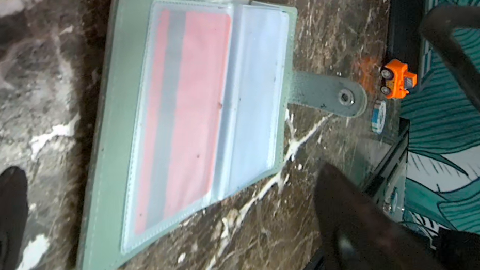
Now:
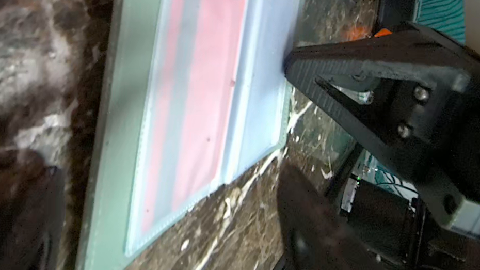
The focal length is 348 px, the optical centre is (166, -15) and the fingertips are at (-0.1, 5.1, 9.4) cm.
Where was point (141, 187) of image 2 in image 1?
[134, 193]
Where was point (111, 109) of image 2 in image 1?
[105, 122]
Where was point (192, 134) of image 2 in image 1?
[181, 150]
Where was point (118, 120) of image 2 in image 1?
[111, 132]
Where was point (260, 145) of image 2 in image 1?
[253, 167]
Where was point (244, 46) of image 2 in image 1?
[230, 72]
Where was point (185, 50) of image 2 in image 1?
[171, 75]
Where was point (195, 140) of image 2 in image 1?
[184, 155]
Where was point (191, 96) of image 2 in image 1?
[179, 116]
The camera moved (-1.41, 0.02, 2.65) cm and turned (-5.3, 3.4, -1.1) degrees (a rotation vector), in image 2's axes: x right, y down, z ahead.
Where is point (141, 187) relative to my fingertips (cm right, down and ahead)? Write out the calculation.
In image 1: (134, 193)
Lens distortion: small
With the camera's turn undone = (134, 193) rotated by (5.3, -3.4, 1.1) degrees = (112, 152)
Disparity in y = 152 − 187 = -35 px
Pixels from centre = 152 − (-15) = 167 px
Depth = (focal length × move down − pixels from centre × move ahead) / disparity = (348 × 0.02 − 167 × 2.65) / (-35) = (6.96 − 442.55) / (-35) = -435.59 / (-35) = 12.4 cm
Right of the camera ≈ -0.9 cm
Down from the camera ≈ 6.7 cm
From the fingertips = (right, down, depth) − fingertips = (-0.9, 6.7, 12.4) − (-0.1, 5.1, 9.4) = (-0.8, 1.6, 3.0) cm
Is that point where the fingertips would close? no
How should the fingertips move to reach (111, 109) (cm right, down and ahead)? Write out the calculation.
In image 1: (105, 122)
Lens distortion: small
With the camera's turn undone = (105, 122) rotated by (5.3, -3.4, 1.1) degrees = (83, 86)
Disparity in x = 83 − 111 = -28 px
Pixels from centre = 83 − 166 = -83 px
Depth = (focal length × move right − pixels from centre × move ahead) / disparity = (348 × (-1.41) − (-83) × 2.65) / (-28) = (-490.68 − (-219.95)) / (-28) = -270.73 / (-28) = 9.7 cm
Right of the camera ≈ -1.5 cm
Down from the camera ≈ 3.2 cm
From the fingertips = (right, down, depth) − fingertips = (-1.5, 3.2, 9.7) − (-0.1, 5.1, 9.4) = (-1.4, -1.9, 0.3) cm
Is that point where the fingertips would close? maybe
